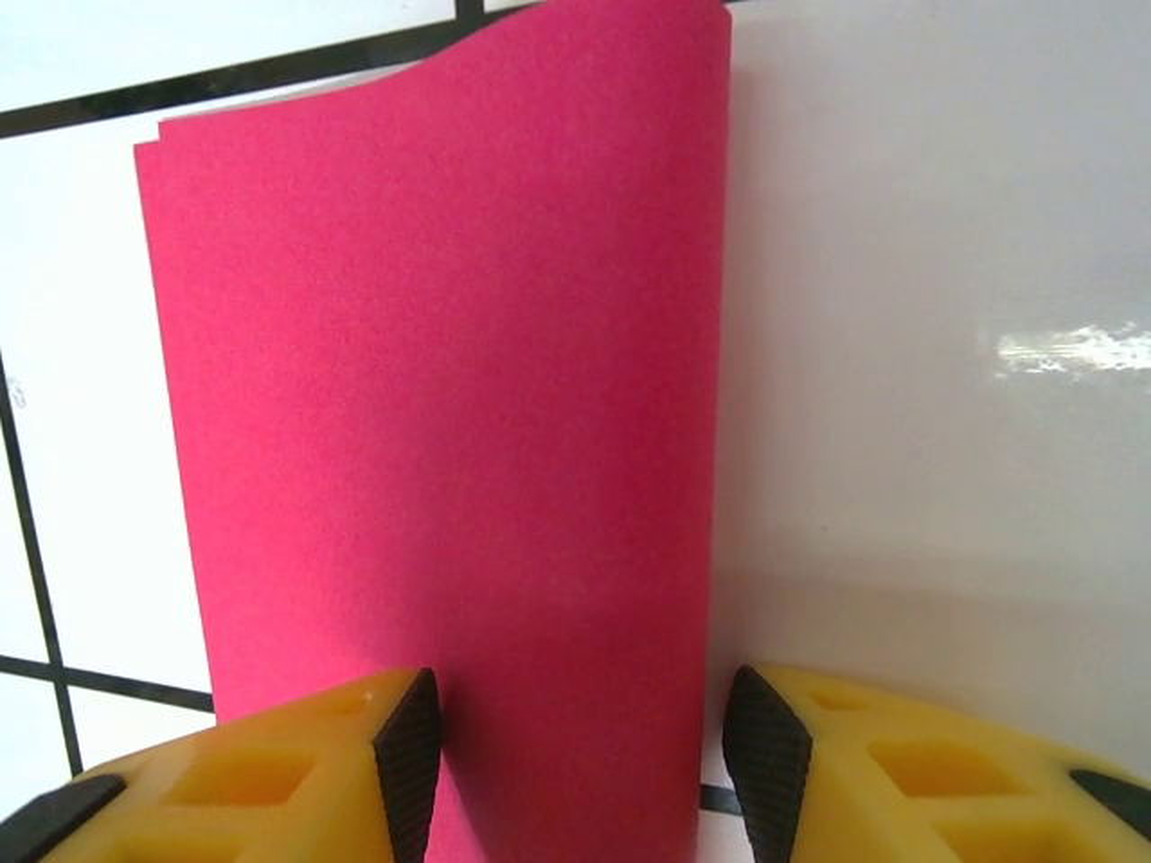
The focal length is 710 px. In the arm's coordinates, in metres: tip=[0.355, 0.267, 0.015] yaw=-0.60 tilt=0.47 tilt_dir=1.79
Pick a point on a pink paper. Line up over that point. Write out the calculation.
Pink paper: at (437, 274)
Spot straight below the gripper: (590, 701)
Error right in the picture ~ -0.017 m
Error up in the picture ~ 0.055 m
Picture right, in the arm's axes = (cos(yaw), sin(yaw)) = (cos(-0.60), sin(-0.60)) = (0.825, -0.565)
Picture up, in the arm's axes = (-sin(yaw), cos(yaw)) = (0.565, 0.825)
Move = error right * picture right + error up * picture up = -0.017 * (0.825, -0.565) + 0.055 * (0.565, 0.825) = (0.017, 0.055) m
New position = tip + move = (0.355, 0.267) + (0.017, 0.055) = (0.372, 0.322) m
Distance to move = sqrt(0.017**2 + 0.055**2) = 0.058 m
Lined up to begin with (within 0.02 m)? 0.058 >= 0.02, so no
